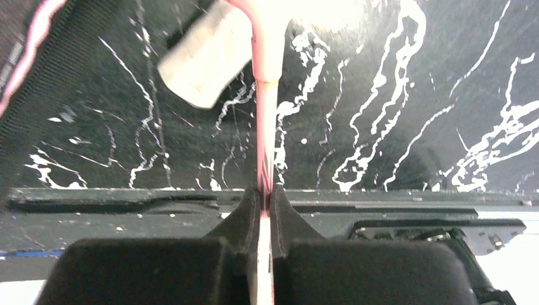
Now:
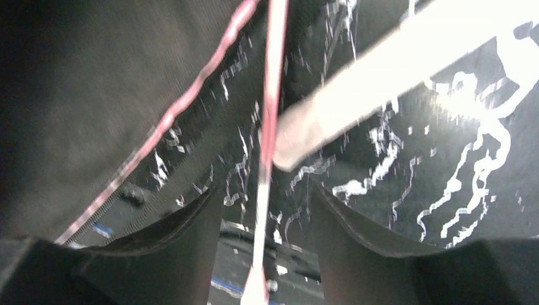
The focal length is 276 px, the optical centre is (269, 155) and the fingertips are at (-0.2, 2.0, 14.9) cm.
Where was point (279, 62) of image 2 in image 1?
out of view
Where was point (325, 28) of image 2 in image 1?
out of view
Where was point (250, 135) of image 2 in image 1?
[149, 77]
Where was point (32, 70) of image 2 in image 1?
out of view
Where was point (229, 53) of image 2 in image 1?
out of view
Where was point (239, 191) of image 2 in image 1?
[156, 150]
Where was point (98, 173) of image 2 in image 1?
out of view
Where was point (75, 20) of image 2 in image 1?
out of view
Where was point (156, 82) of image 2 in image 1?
out of view
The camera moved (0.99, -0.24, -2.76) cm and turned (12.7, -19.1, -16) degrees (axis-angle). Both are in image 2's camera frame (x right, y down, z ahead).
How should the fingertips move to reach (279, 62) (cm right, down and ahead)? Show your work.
In image 1: out of view, so can't triangulate
Depth ~ 15.1 cm
Right of the camera = (x - centre x) * depth / focal length = (279 - 269) * 15.1 / 276 = 0.5 cm
Down from the camera = (y - centre y) * depth / focal length = (62 - 155) * 15.1 / 276 = -5.1 cm
Offset = (right, down, depth) - fingertips = (0.5, -5.1, 15.1) - (-0.2, 2.0, 14.9) = (0.7, -7.1, 0.2) cm
Would the fingertips close on that exact spot? no
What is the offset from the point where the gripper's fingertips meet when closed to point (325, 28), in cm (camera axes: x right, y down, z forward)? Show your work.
In image 1: out of view, so can't triangulate
Depth ~ 14.2 cm
Right of the camera = (x - centre x) * depth / focal length = (325 - 269) * 14.2 / 276 = 2.9 cm
Down from the camera = (y - centre y) * depth / focal length = (28 - 155) * 14.2 / 276 = -6.5 cm
Offset = (right, down, depth) - fingertips = (2.9, -6.5, 14.2) - (-0.2, 2.0, 14.9) = (3.1, -8.5, -0.7) cm
Would the fingertips close on that exact spot? no
